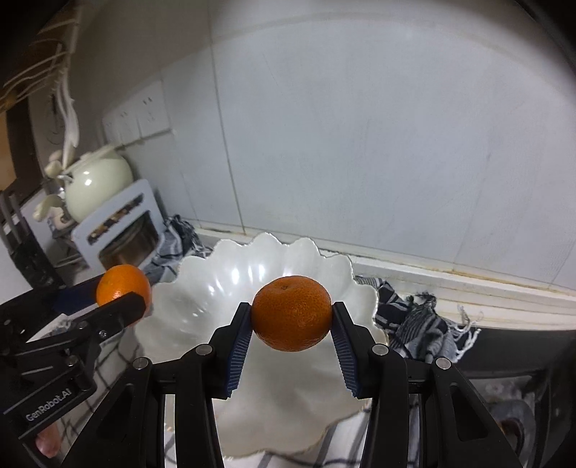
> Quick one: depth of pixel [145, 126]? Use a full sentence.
The camera sees pixel [145, 126] at a depth of 28.9cm.
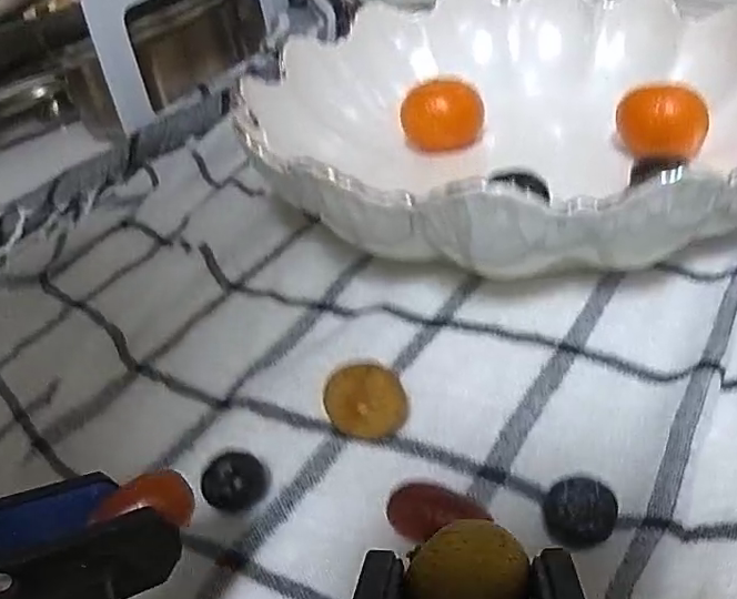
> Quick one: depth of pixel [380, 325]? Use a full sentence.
The camera sees pixel [380, 325] at a depth of 27.1cm.
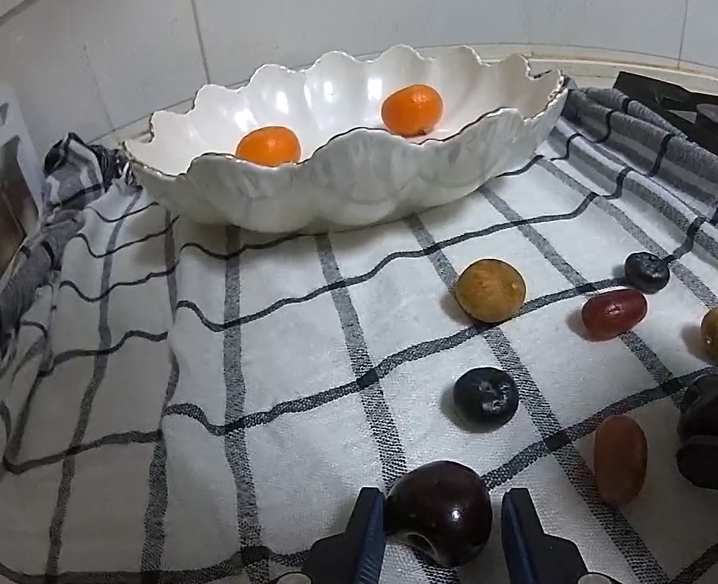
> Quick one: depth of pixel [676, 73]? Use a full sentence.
The camera sees pixel [676, 73] at a depth of 45.8cm.
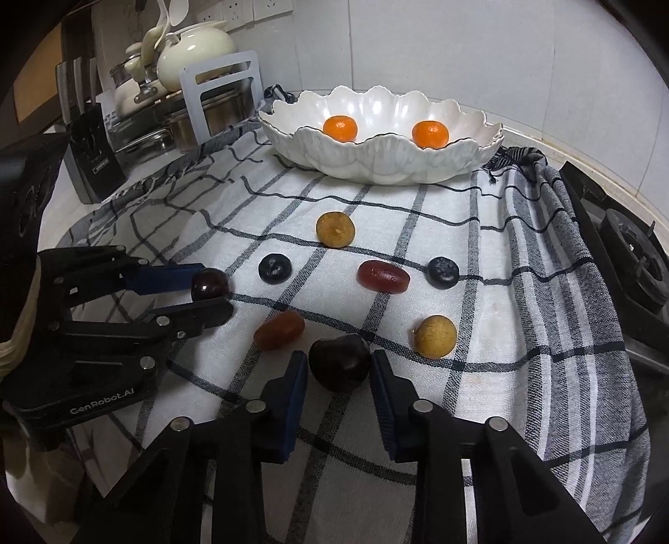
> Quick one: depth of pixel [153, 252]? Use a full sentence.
The camera sees pixel [153, 252] at a depth of 20.2cm.
